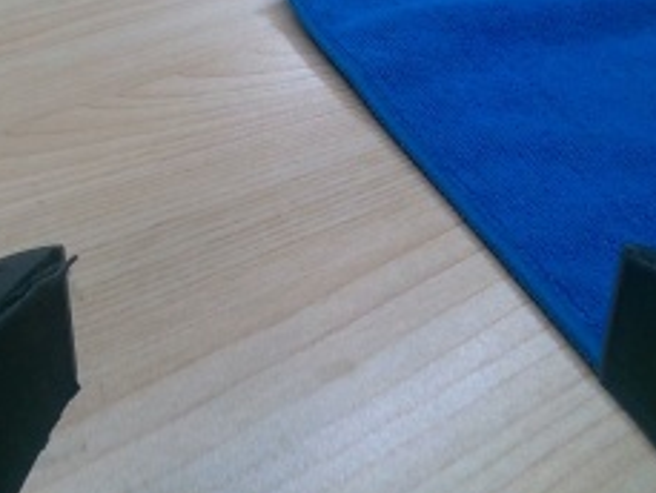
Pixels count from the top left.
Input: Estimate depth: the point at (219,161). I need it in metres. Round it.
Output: 0.20m
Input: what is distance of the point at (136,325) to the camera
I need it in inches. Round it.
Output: 6in
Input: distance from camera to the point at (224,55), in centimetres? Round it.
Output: 23cm
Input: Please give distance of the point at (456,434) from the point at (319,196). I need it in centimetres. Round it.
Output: 8cm
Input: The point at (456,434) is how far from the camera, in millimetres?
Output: 154mm
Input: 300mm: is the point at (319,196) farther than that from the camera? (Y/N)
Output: N
